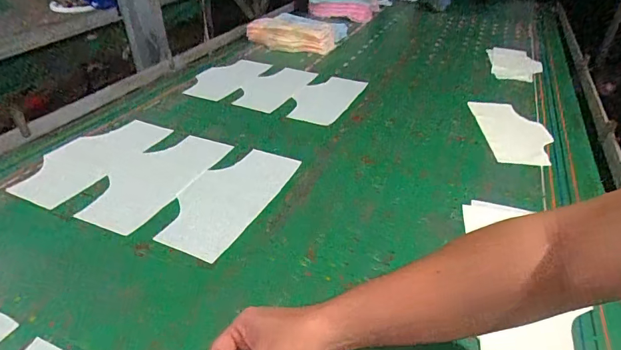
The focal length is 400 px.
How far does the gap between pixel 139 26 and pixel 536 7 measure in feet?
6.892

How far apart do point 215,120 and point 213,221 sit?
1.380 ft

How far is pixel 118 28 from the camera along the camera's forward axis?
72.95 inches

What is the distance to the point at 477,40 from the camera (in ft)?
5.926

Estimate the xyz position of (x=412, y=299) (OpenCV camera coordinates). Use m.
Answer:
(0.101, 0.123, 0.396)

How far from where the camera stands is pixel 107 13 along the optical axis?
1807 millimetres

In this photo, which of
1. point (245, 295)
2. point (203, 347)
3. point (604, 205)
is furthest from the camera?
point (245, 295)

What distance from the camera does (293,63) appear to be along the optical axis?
4.839 ft

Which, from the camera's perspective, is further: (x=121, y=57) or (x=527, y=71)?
(x=121, y=57)

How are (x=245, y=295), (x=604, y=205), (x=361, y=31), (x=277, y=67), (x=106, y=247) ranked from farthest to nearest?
(x=361, y=31) → (x=277, y=67) → (x=106, y=247) → (x=245, y=295) → (x=604, y=205)

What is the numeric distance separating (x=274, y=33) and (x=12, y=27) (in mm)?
1313

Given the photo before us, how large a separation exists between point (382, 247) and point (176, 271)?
330mm

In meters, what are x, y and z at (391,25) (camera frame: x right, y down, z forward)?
(0.415, -0.766, 2.054)

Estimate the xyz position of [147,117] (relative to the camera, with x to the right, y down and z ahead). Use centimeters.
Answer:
(-41.4, -14.6, 102.9)

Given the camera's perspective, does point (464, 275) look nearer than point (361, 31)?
Yes

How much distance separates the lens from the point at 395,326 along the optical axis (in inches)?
15.64

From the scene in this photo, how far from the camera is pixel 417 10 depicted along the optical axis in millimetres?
2365

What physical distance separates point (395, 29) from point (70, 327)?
1.927 m

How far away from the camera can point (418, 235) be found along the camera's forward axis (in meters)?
0.696

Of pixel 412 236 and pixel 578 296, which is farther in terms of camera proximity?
pixel 412 236

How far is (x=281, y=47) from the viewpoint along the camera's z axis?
1497 millimetres

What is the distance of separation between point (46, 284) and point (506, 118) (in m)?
1.101

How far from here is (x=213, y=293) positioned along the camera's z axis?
577 mm
